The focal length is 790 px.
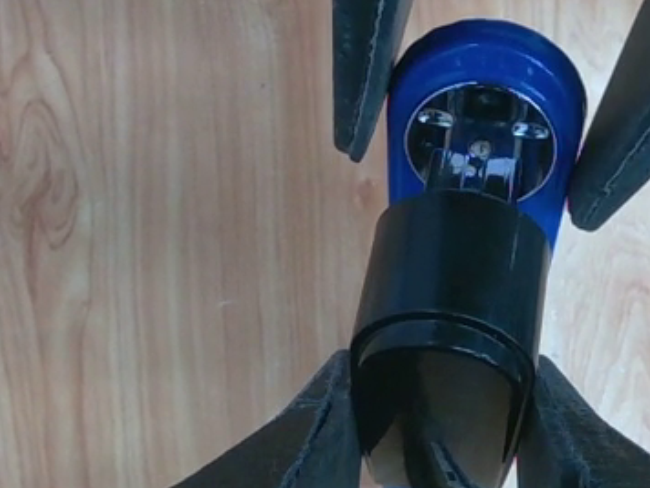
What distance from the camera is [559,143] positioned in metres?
0.14

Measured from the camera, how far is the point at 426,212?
0.374ft

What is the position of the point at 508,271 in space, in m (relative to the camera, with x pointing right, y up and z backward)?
(0.026, -0.004, -0.109)

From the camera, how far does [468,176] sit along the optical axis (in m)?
0.13

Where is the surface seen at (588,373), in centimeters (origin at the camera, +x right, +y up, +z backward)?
(9.3, -4.6, -26.6)

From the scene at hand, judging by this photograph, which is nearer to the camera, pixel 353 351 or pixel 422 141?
pixel 353 351

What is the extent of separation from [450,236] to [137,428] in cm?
17.7

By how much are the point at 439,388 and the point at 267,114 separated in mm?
173

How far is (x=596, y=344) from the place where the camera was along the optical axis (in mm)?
267

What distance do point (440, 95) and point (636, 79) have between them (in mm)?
34

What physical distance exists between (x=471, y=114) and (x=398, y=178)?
19 millimetres

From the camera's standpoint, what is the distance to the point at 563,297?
10.53 inches

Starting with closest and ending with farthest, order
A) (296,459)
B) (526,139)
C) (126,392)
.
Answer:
(296,459) → (526,139) → (126,392)

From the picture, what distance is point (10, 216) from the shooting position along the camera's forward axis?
0.26 meters

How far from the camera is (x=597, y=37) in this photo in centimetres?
27.3

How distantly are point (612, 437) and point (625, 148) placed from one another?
5.1 cm

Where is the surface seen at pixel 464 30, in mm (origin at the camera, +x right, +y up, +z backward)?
(24, 37, -135)

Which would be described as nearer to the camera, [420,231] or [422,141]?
[420,231]

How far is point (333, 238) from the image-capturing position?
0.27 m

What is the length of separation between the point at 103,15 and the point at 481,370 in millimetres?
206

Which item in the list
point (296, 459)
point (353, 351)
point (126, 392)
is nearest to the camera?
point (296, 459)

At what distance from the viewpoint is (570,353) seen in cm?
26.6

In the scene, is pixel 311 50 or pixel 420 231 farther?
pixel 311 50
